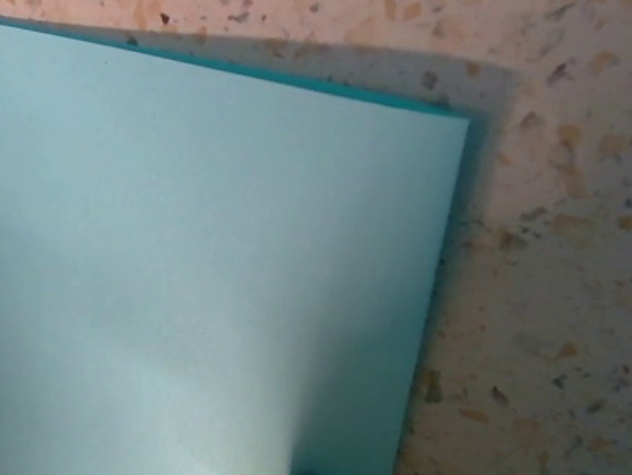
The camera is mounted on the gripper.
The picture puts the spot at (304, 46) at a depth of 7cm.
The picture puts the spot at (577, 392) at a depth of 7cm.
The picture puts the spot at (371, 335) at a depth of 8cm.
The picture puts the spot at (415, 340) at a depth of 8cm.
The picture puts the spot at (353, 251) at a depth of 8cm.
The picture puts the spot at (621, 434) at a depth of 7cm.
